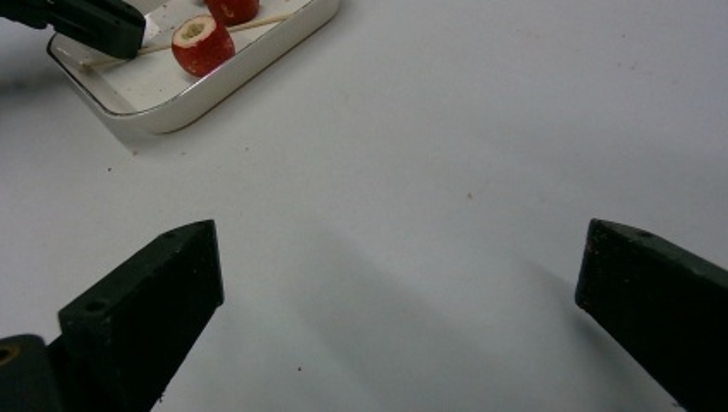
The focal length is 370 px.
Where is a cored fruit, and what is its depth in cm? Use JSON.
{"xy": [203, 47], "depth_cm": 18.4}
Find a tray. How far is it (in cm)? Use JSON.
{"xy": [139, 91], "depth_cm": 20.6}
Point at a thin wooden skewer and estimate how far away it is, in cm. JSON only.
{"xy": [251, 23], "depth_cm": 22.2}
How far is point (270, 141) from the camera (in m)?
0.17
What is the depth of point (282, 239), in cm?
13.4
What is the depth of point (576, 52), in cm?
15.8
